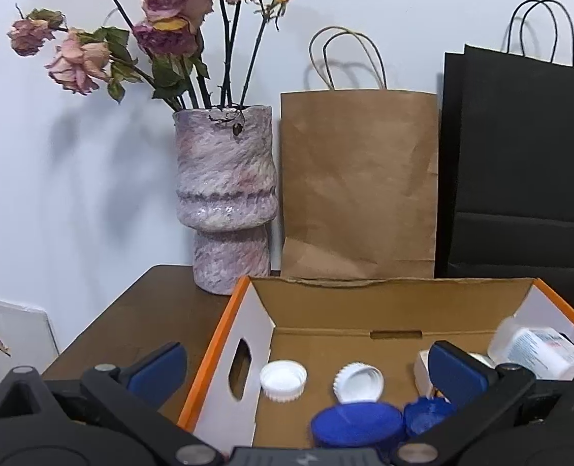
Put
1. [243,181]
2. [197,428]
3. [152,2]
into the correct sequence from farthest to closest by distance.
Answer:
[243,181] → [152,2] → [197,428]

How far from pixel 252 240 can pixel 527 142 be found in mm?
369

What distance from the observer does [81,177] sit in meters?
0.614

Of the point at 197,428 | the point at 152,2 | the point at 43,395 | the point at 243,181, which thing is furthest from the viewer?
the point at 243,181

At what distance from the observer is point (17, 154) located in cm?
62.3

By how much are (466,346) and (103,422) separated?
1.268ft

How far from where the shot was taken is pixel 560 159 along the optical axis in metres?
0.373

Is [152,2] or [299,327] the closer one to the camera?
[152,2]

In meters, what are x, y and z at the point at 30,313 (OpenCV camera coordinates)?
(-0.612, 0.181, 0.737)

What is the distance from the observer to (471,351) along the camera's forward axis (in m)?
0.358

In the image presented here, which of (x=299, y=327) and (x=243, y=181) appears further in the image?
(x=243, y=181)

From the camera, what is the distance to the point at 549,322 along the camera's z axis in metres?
0.316

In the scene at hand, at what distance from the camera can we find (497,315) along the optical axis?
38.1 cm

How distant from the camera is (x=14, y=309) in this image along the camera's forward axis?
747 millimetres

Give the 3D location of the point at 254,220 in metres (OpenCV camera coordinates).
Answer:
(-0.040, -0.016, 0.460)

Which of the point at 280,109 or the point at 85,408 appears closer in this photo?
the point at 85,408

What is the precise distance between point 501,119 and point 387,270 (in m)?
0.241

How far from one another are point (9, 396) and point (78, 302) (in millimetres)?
745

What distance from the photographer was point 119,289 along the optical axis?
673mm

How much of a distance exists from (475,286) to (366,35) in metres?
0.361

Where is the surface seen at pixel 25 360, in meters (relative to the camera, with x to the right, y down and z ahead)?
(-0.708, 0.328, 0.799)

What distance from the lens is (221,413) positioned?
0.235 metres

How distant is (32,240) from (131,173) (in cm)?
31.8
